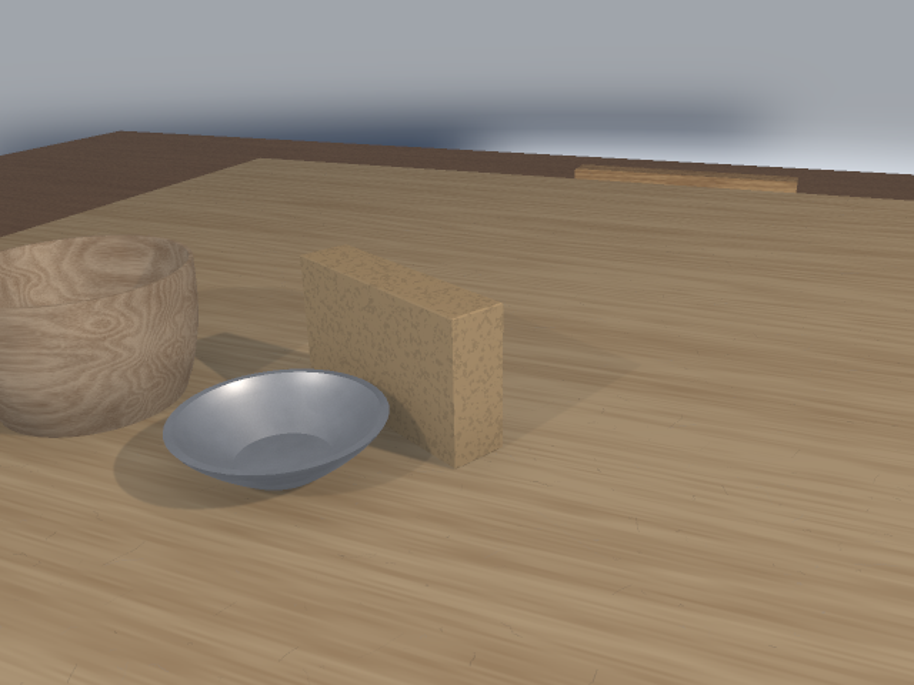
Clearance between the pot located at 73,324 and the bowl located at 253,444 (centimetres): 4.1
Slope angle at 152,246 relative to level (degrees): 89
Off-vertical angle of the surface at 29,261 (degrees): 1
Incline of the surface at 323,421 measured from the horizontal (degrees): 38
